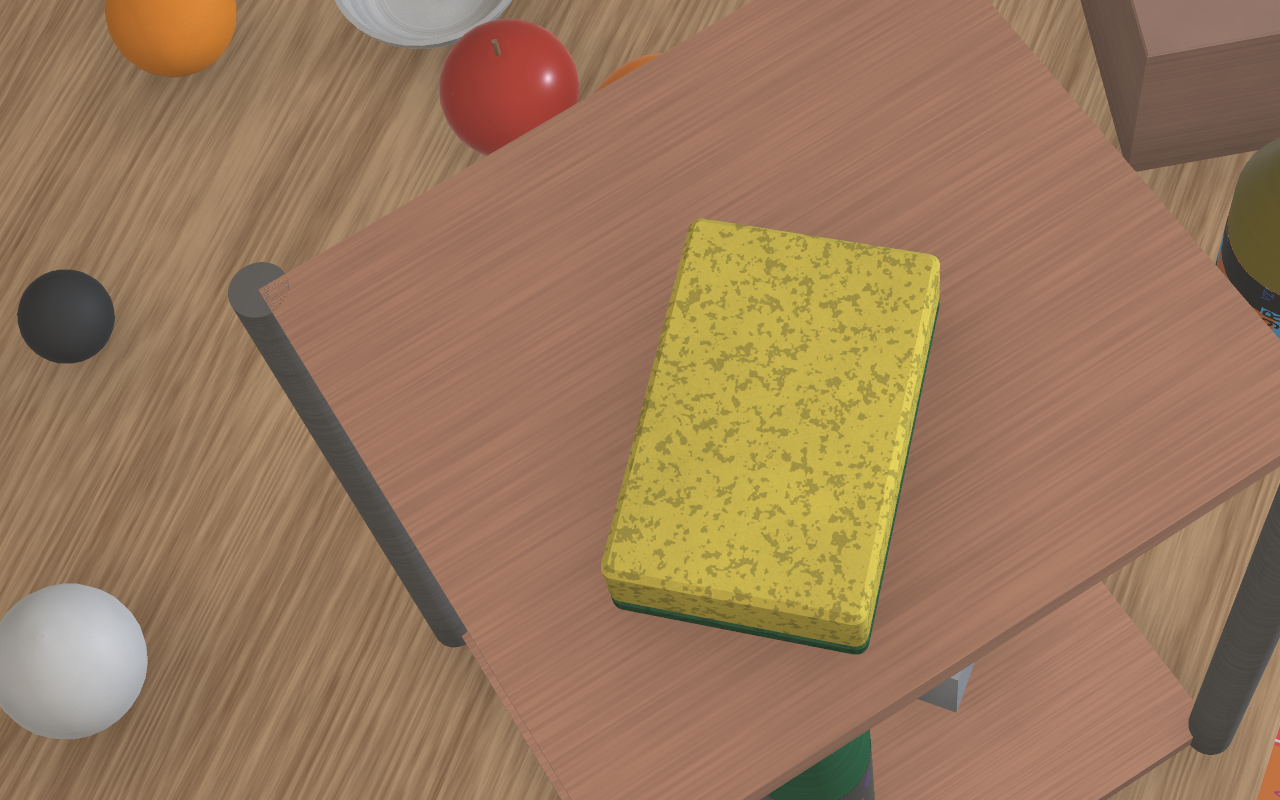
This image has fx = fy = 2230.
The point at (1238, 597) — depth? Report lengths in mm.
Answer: ~748 mm.
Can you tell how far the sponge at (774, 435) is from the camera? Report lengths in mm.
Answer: ~597 mm.
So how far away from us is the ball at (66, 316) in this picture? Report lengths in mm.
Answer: ~989 mm.
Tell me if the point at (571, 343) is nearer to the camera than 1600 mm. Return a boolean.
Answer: True
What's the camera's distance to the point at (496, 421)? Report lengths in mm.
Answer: ~639 mm.
